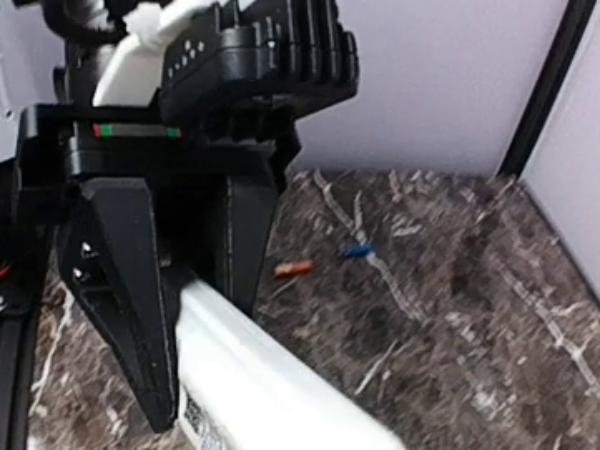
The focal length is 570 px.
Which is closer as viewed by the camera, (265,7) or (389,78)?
(265,7)

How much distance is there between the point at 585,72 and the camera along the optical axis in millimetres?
772

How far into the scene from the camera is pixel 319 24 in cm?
12.1

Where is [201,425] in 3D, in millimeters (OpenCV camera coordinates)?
(-27, 54, 146)

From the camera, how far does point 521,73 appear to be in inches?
33.04

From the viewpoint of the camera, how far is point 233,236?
0.609ft

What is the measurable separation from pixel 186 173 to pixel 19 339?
443 millimetres

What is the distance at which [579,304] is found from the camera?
0.70 meters

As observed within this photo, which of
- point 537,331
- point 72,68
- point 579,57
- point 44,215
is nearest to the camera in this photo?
point 44,215

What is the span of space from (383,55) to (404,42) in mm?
36

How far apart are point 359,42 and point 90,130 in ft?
2.11

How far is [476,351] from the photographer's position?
0.62 m

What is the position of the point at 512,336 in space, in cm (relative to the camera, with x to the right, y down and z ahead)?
(25.6, 13.3, 64.3)

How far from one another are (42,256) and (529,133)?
2.492 ft

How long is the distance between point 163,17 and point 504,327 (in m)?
0.61

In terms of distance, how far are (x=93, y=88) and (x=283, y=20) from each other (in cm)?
10.7

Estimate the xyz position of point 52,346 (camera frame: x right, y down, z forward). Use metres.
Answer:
(-0.249, 0.120, 0.526)

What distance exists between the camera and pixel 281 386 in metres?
0.12

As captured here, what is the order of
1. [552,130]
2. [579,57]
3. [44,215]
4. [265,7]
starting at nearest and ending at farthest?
[265,7]
[44,215]
[579,57]
[552,130]

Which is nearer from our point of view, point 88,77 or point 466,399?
point 88,77

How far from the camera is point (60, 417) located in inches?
18.55

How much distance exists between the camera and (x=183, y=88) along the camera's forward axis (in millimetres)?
134

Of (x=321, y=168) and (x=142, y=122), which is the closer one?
(x=142, y=122)
